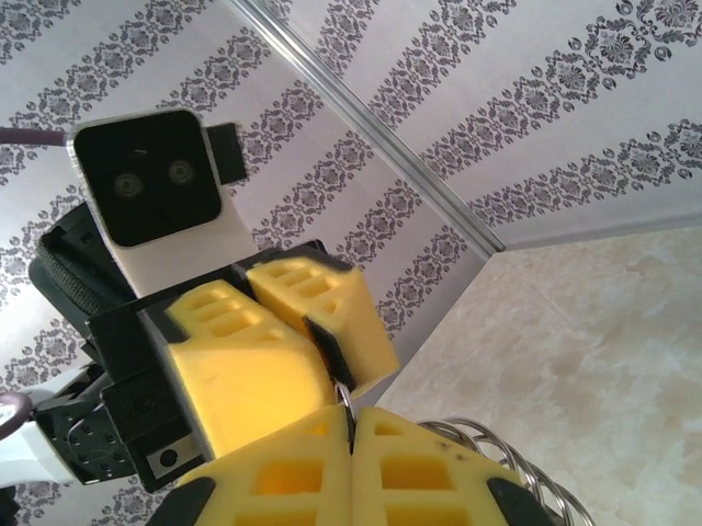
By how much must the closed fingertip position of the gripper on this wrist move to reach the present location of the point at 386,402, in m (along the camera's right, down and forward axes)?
(0.060, 0.198, 0.651)

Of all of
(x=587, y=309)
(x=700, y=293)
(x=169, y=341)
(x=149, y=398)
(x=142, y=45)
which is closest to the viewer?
(x=169, y=341)

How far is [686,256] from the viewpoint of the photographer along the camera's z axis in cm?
44.0

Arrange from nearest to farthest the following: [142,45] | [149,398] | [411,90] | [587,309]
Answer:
[149,398], [587,309], [411,90], [142,45]

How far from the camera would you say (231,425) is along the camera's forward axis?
4.01 inches

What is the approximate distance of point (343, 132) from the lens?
32.87 inches

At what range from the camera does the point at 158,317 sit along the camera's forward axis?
0.407 ft

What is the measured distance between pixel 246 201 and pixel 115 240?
0.653 metres

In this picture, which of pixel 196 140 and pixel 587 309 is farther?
pixel 587 309

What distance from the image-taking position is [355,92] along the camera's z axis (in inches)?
31.72

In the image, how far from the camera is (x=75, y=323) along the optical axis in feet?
0.767

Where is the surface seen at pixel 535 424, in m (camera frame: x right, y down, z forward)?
(0.189, 0.161, 0.439)

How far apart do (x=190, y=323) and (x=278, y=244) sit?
69.0 centimetres

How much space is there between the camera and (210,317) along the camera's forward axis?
0.120m

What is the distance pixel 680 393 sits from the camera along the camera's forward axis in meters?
0.341

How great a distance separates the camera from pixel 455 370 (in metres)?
0.640

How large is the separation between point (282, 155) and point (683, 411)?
692 mm

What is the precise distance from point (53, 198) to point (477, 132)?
697 millimetres

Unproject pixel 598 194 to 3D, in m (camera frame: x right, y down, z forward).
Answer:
(0.336, -0.100, 0.583)

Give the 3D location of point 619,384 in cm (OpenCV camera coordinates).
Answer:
(24.7, 10.7, 39.4)

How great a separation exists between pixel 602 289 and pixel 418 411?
30.2 centimetres

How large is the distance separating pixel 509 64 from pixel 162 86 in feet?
1.912

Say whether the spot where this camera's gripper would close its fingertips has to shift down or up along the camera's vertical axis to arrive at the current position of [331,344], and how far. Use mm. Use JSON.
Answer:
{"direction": "up", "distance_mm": 18}

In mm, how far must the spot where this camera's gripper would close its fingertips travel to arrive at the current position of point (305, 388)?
14

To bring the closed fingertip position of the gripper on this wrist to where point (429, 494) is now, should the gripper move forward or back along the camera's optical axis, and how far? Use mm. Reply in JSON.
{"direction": "back", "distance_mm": 34}

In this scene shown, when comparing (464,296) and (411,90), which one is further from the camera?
(464,296)
